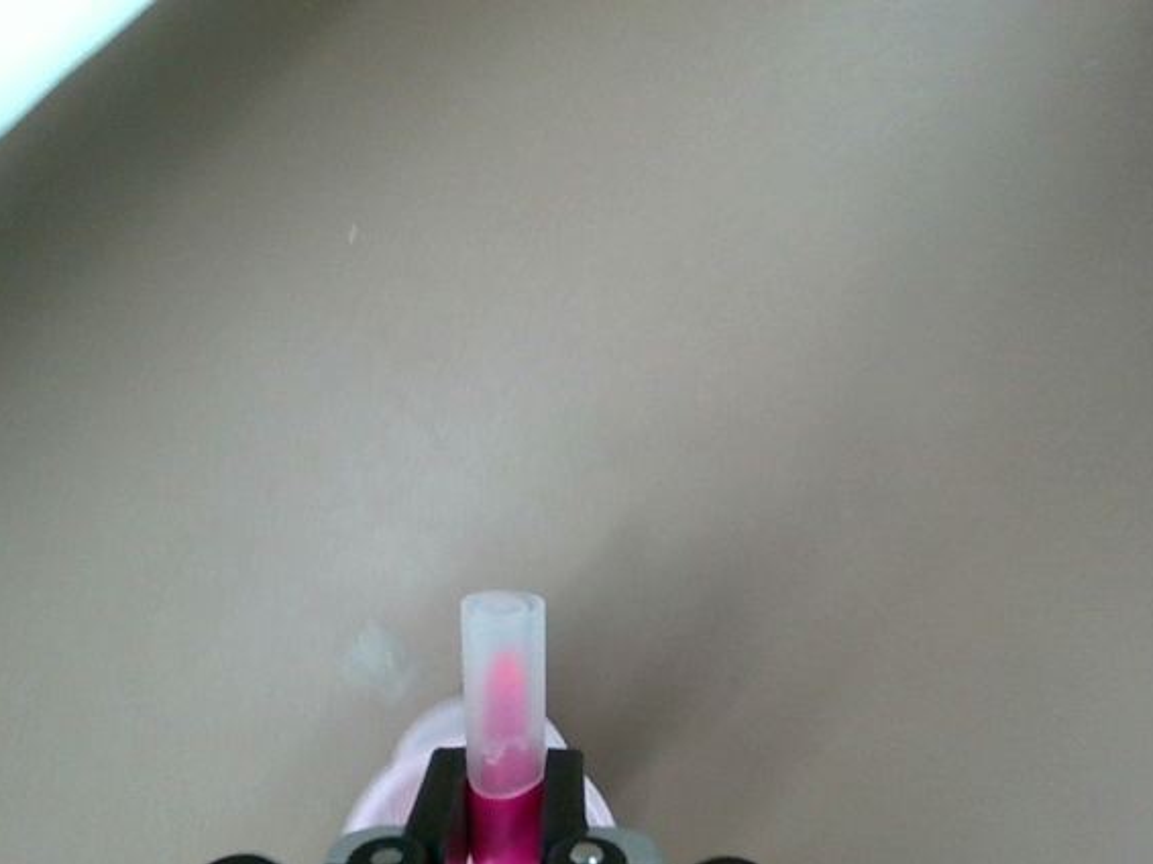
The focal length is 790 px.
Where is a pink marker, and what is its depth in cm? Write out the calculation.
Position in the image: (504, 681)
Edge pixels: (469, 784), (540, 784)
Size in the image = 540 - 469 = 71 px
Real size ~ 1.4 cm
Distance from the camera = focal length * real size / size in the image = 790 * 1.4 / 71 = 15.6 cm
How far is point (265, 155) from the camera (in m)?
0.35
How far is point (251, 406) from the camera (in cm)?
33.9
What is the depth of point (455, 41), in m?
0.36
